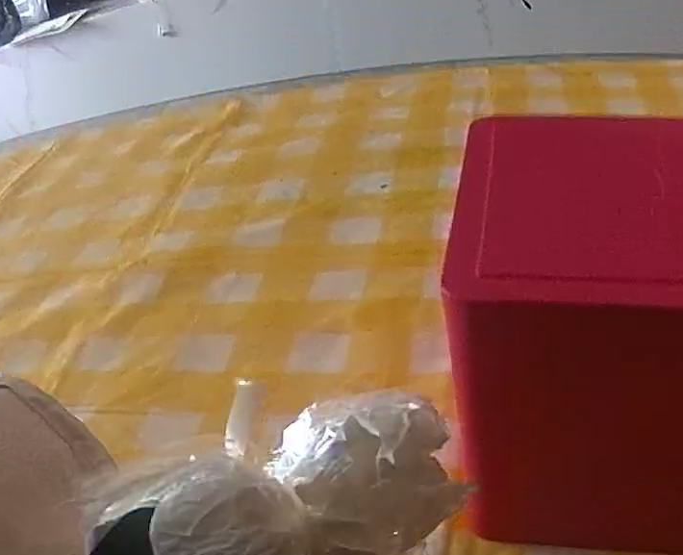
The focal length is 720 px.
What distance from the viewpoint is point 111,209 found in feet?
1.795

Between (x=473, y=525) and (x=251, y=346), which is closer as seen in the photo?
(x=473, y=525)

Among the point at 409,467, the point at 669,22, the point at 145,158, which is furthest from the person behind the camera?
the point at 669,22

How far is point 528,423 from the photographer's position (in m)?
0.216

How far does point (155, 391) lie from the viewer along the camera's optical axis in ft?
1.181

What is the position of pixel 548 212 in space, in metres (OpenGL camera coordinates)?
(0.065, 0.022, -0.219)

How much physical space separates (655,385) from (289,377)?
19.7 centimetres

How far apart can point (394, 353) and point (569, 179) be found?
5.76 inches

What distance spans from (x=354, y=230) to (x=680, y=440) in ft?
0.885

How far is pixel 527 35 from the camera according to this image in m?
1.652

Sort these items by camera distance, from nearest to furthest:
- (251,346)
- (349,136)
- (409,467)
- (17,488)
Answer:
(409,467), (17,488), (251,346), (349,136)

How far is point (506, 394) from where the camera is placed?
0.694 feet

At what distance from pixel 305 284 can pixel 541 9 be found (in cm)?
145.9

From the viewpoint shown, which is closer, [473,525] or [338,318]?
[473,525]

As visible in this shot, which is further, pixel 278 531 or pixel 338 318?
pixel 338 318

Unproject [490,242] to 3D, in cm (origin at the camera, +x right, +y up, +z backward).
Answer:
(4.4, 1.1, -21.2)

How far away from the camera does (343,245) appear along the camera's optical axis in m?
0.433

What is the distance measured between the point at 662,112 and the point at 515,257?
377 millimetres

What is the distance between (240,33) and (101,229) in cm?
138.8

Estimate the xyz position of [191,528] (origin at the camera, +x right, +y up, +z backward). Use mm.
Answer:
(-26, -44, -120)

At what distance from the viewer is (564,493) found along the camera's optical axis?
0.759 ft

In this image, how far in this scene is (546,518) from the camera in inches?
9.48

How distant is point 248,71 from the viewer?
1.841 metres
